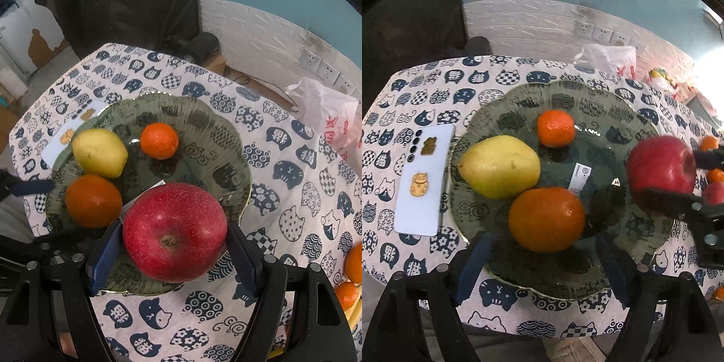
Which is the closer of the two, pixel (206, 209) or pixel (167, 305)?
Pixel (206, 209)
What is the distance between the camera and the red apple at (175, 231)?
86 mm
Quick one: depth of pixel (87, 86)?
309 mm
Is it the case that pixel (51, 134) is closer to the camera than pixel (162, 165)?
No
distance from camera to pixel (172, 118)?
252 mm
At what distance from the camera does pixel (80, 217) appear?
158 mm
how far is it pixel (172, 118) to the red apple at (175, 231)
207 mm
